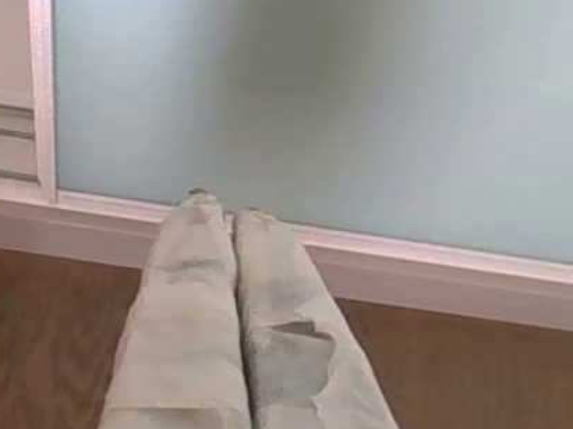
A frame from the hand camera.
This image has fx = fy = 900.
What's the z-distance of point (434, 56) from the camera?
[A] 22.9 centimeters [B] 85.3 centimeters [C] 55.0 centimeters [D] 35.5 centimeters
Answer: C
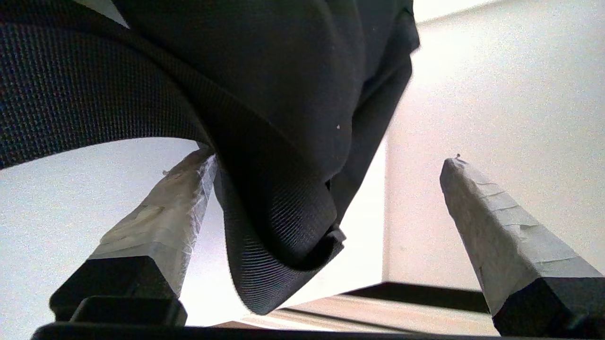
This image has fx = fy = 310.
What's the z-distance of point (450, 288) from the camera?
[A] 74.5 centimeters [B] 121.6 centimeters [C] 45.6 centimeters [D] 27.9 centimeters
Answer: C
